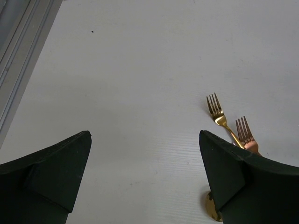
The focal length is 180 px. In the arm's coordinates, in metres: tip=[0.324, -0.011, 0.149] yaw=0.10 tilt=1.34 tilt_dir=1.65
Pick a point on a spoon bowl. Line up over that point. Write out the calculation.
Spoon bowl: pixel (212, 212)
Where the gripper would land: (138, 165)
Gap right in the picture ≈ 0.104 m
Gap up in the picture ≈ -0.065 m
Picture right, in the arm's axes = (cos(yaw), sin(yaw)) = (cos(0.10), sin(0.10)) = (0.995, 0.100)
Picture up, in the arm's axes = (-sin(yaw), cos(yaw)) = (-0.100, 0.995)
Move = gap right * picture right + gap up * picture up = 0.104 * (0.995, 0.100) + (-0.065) * (-0.100, 0.995) = (0.110, -0.054) m
Target = tip + move = (0.324, -0.011) + (0.110, -0.054) = (0.434, -0.065) m
Distance to move = sqrt(0.110^2 + (-0.054)^2) = 0.123 m
Lined up already (within 0.02 m)? 0.123 >= 0.02, so no
